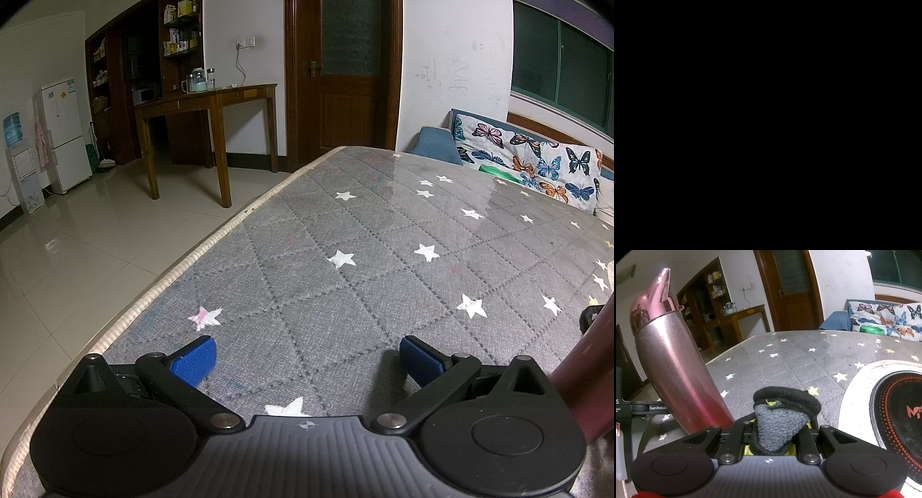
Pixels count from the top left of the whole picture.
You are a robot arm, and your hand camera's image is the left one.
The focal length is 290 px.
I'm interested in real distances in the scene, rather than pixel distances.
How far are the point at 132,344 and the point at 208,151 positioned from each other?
2756 millimetres

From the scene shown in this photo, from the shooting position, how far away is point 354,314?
0.179 m

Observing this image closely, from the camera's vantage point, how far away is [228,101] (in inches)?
58.76

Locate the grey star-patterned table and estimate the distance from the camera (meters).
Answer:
[345,237], 0.252 meters

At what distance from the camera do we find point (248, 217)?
28.6 cm

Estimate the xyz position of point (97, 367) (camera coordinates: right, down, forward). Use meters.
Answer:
(-0.071, 0.033, 0.072)

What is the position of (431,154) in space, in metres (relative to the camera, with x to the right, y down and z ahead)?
(0.541, -0.503, 1.096)

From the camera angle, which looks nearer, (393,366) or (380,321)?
(393,366)

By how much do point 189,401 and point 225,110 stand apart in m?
2.699

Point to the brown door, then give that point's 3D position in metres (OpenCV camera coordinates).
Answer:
[345,77], at (0.304, -1.571, 1.925)

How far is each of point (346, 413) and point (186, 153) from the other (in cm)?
312.4

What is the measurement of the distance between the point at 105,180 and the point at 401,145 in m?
3.282

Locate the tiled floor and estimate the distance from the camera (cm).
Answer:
[77, 244], 156.6 cm

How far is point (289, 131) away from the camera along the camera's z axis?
2.153 m

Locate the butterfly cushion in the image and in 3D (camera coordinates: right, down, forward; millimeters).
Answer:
(529, 157), at (1371, -697, 1264)

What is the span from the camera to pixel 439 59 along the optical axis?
54.26 inches

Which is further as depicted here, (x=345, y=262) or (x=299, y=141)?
(x=299, y=141)

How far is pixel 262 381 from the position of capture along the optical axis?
142 mm

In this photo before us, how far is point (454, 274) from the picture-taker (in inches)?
8.28

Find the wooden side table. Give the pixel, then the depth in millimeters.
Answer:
(207,103), 1397 millimeters

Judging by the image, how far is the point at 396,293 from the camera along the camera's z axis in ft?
0.638
